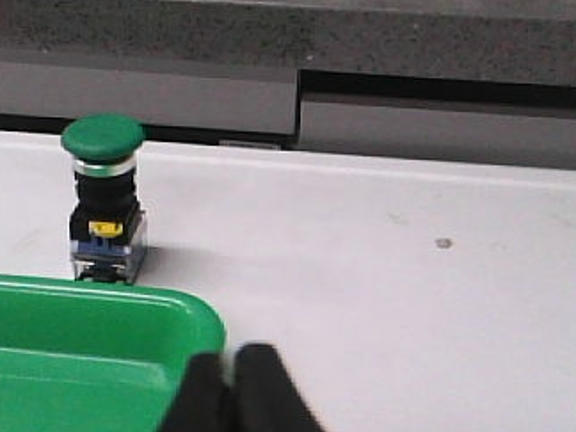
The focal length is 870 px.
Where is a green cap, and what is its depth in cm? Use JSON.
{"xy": [96, 139], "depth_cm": 39.6}
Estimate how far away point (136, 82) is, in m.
0.550
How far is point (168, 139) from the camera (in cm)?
57.1
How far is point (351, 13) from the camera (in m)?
0.495
